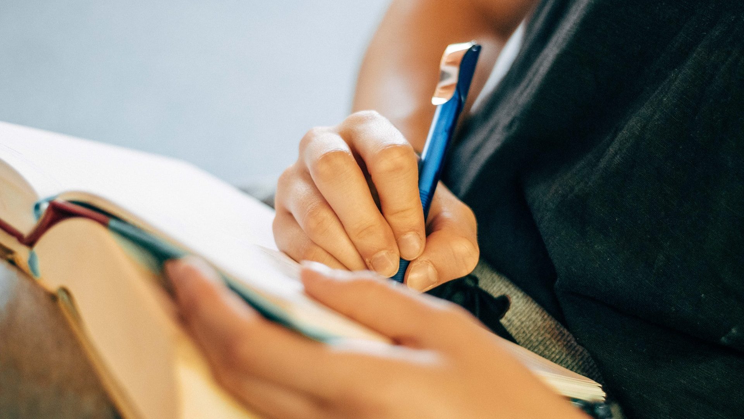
Along the camera's viewing axis, the blue ballpoint pen at column 443, row 120 is 0.24 m out.
The real-world width of the blue ballpoint pen at column 443, row 120 is close to 0.01 m.
Measured in 3D, the distance from the blue ballpoint pen at column 443, row 120 to the pen clip at column 455, row 71 is 0.02 m.
